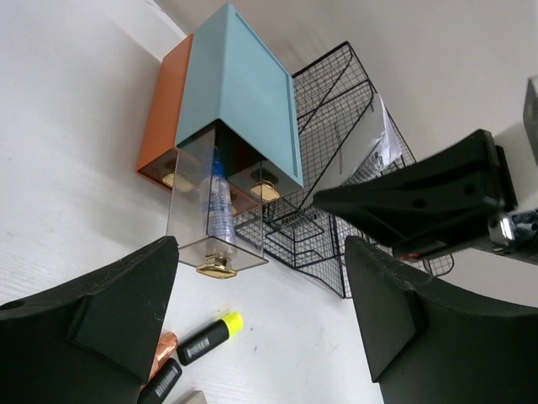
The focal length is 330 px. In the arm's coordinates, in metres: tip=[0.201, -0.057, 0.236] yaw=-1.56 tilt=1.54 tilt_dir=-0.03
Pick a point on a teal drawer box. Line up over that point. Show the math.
Teal drawer box: at (238, 86)
Where the gripper would land: (32, 331)
Error right in the picture ≈ 0.062 m
Error up in the picture ≈ 0.271 m
Picture right, in the arm's axes = (cos(yaw), sin(yaw)) = (cos(-1.56), sin(-1.56)) = (0.011, -1.000)
Picture up, in the arm's axes = (-sin(yaw), cos(yaw)) = (1.000, 0.011)
Move = error right × picture right + error up × picture up = 0.062 × (0.011, -1.000) + 0.271 × (1.000, 0.011) = (0.272, -0.059) m
Target = tip + move = (0.201, -0.057) + (0.272, -0.059) = (0.473, -0.116) m
Distance to move = √(0.272² + (-0.059)²) = 0.278 m
Lined up before moving (within 0.02 m)? 0.278 ≥ 0.02, so no
